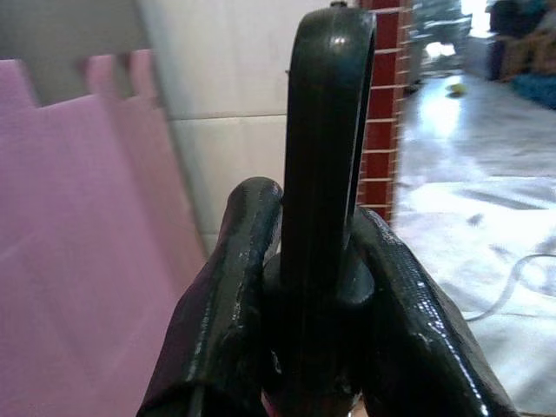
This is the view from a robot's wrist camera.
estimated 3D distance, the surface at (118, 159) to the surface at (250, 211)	353 mm
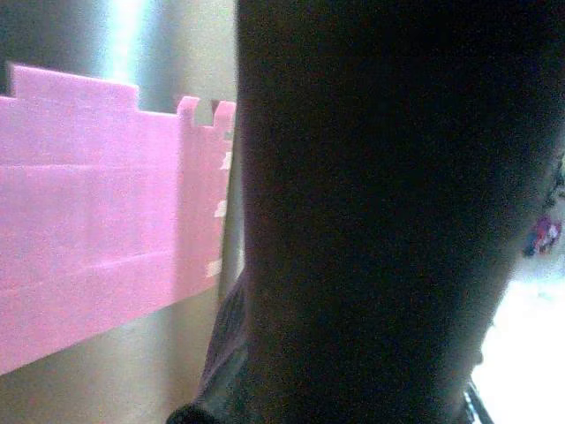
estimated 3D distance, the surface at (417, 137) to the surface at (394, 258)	22 mm
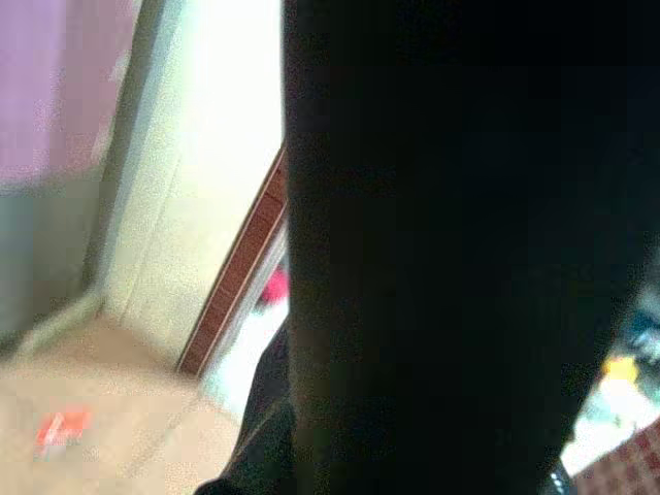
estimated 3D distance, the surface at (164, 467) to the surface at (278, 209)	578 mm
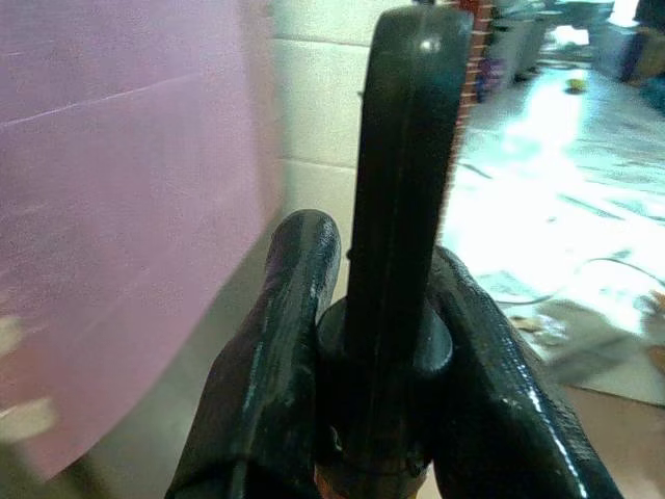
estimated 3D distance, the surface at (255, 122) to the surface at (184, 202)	221 mm
